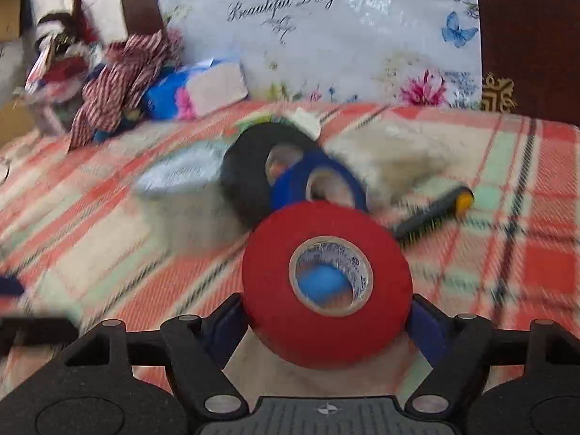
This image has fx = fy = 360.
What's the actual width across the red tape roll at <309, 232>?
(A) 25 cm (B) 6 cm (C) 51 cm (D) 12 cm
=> B
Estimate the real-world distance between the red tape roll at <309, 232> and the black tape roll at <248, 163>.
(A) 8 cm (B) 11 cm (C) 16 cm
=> A
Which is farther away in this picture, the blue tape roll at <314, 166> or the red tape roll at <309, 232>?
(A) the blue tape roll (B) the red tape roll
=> A
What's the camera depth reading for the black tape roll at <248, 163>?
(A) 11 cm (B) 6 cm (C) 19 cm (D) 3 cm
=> C
